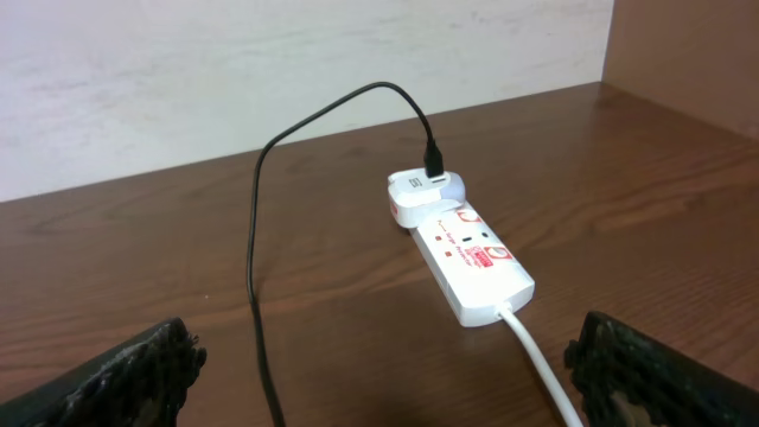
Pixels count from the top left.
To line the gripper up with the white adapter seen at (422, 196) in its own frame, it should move 4.0 centimetres right and 6.0 centimetres down.
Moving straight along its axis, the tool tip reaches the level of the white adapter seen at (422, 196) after 24.9 centimetres.
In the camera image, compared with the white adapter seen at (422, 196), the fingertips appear lower.
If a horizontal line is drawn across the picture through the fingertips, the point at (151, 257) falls above it.
